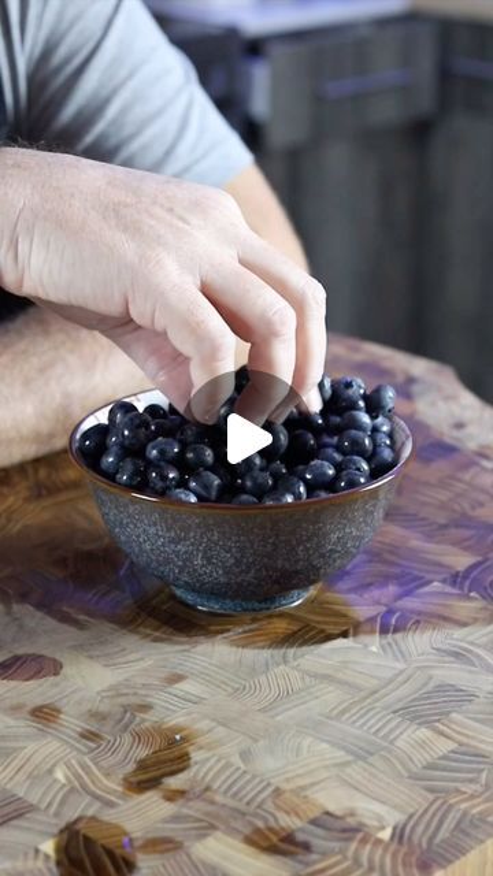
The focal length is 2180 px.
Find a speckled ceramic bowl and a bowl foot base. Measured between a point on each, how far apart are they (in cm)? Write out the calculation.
Speckled ceramic bowl: at (240, 535), depth ≈ 96.5 cm
Bowl foot base: at (241, 604), depth ≈ 100.1 cm
Offset across the image ≈ 3.3 cm
Depth offset = 100.1 - 96.5 = 3.6 cm
Distance = sqrt(offset across the image^2 + depth offset^2) = sqrt(3.3^2 + 3.6^2) = 4.9 cm
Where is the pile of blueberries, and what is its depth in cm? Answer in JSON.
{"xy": [262, 474], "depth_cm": 97.5}
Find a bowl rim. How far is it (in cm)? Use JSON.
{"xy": [230, 507], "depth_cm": 95.7}
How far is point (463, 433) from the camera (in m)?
1.19
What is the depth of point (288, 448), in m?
1.01
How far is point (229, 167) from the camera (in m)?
1.42
